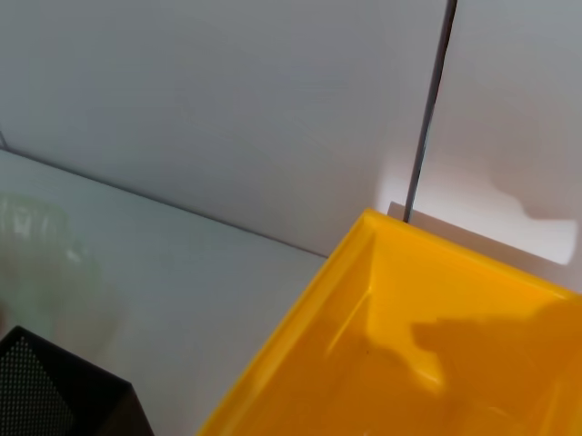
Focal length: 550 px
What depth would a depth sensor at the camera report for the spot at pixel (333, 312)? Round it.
The camera is separated from the spot at pixel (333, 312) by 0.30 meters.
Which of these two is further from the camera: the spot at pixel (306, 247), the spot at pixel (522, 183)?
In this photo, of the spot at pixel (306, 247) and the spot at pixel (522, 183), the more distant one is the spot at pixel (306, 247).
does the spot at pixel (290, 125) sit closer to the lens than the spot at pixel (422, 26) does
No
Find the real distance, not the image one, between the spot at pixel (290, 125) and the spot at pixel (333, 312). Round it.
The spot at pixel (290, 125) and the spot at pixel (333, 312) are 0.14 meters apart.
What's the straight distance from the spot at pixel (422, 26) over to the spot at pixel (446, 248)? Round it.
The vector from the spot at pixel (422, 26) to the spot at pixel (446, 248) has a length of 0.12 meters.
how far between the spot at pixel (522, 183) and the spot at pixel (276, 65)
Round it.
distance from the spot at pixel (522, 183) to the spot at pixel (276, 65) is roughly 0.17 meters
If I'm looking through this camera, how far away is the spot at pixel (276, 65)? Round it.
By my estimate, the spot at pixel (276, 65) is 0.35 meters from the camera.
